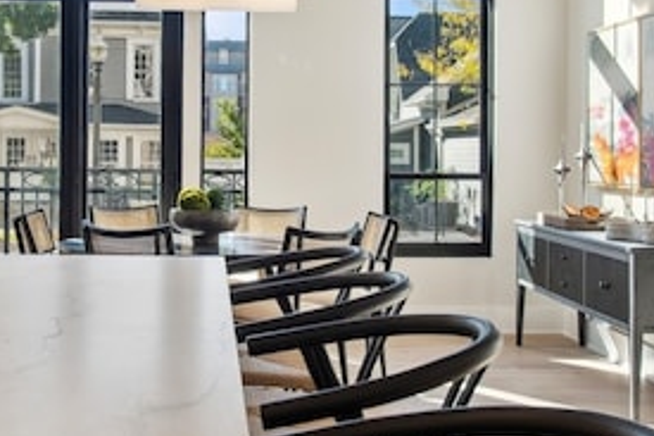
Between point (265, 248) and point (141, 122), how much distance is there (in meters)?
1.91

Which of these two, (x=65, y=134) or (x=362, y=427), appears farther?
(x=65, y=134)

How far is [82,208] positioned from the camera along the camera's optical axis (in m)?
5.96

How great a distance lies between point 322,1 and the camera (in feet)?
19.6

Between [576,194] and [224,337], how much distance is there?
498cm

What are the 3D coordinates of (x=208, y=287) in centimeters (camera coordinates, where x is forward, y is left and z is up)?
(210, 26, -15)

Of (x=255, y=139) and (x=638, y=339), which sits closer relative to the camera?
(x=638, y=339)

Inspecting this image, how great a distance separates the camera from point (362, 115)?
20.0ft

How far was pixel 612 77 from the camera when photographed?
5.45m

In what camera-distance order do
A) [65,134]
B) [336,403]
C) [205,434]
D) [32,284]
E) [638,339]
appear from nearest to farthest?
[205,434], [336,403], [32,284], [638,339], [65,134]

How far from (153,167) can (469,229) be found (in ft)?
6.84

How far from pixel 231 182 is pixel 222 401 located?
16.4 ft

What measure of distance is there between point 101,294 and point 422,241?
176 inches

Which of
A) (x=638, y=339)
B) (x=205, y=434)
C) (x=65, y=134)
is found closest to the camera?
(x=205, y=434)

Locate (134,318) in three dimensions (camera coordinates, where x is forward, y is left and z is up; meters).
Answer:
(1.67, 0.34, -0.18)

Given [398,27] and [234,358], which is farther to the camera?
[398,27]

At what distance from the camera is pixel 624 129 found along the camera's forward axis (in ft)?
17.4

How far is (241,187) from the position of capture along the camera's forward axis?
6079 mm

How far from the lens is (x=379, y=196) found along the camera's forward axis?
6161mm

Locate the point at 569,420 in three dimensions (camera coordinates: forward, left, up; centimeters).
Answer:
(112, -27, -22)

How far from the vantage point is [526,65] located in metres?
6.21

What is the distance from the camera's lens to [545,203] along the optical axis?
6323 mm

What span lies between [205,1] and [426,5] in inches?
74.1
